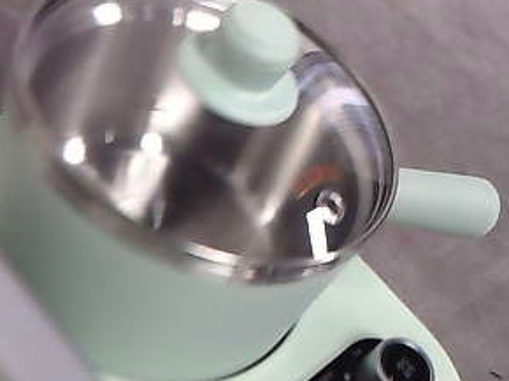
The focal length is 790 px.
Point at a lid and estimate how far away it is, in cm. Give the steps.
Position in the image: (186, 113)
Edge pixels: (40, 8), (360, 240)
Apparent size = √((360 − 40)² + (240 − 8)²) = 395 px
True size ≈ 15.1 cm
Depth = focal length × true size / apparent size = 790 × 15.1 / 395 = 30.2 cm
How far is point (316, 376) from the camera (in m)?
0.373
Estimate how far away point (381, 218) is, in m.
0.320
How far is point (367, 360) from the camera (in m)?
0.377
